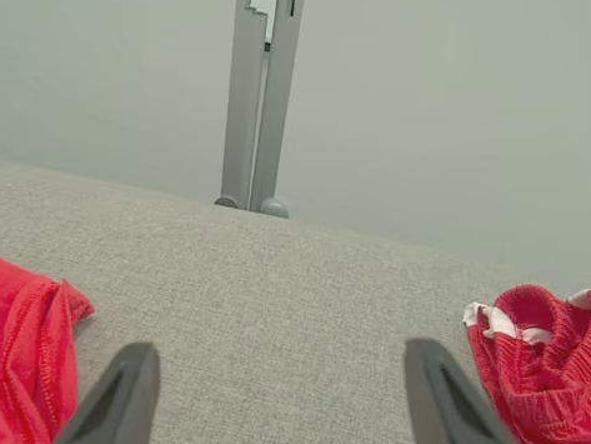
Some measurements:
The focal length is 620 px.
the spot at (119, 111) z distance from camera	82.1 centimetres.
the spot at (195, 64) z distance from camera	78.5 centimetres.
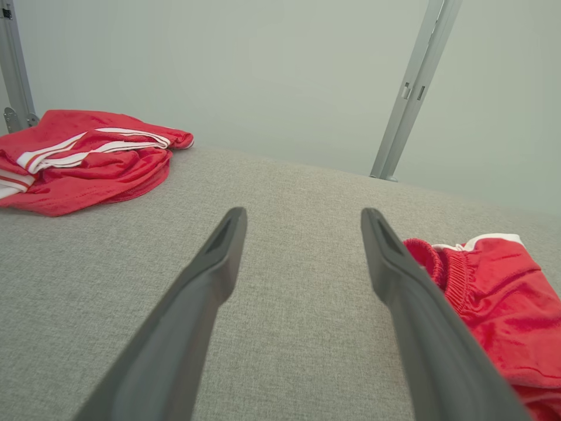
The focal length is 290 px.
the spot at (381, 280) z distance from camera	8.3 centimetres.
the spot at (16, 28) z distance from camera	68.7 centimetres.
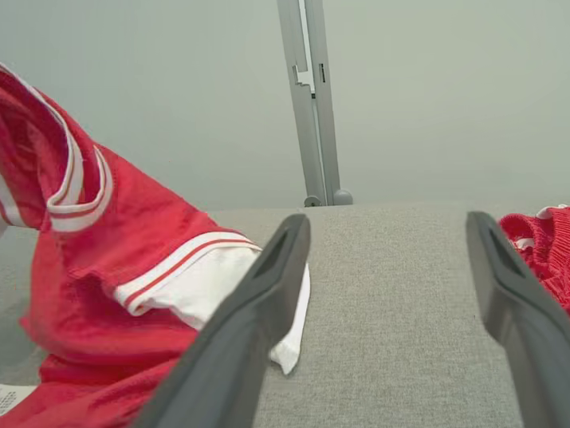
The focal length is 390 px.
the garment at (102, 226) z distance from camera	29.5 centimetres.
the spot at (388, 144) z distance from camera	77.2 centimetres.
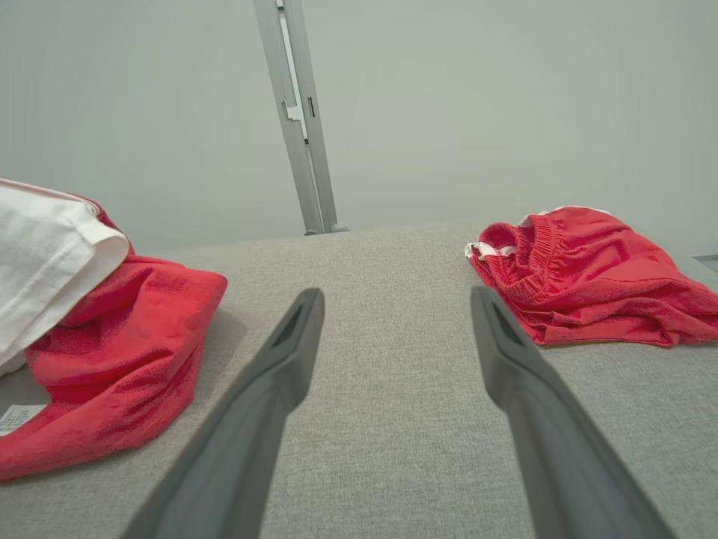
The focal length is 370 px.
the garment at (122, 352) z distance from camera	25.2 centimetres.
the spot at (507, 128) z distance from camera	71.9 centimetres.
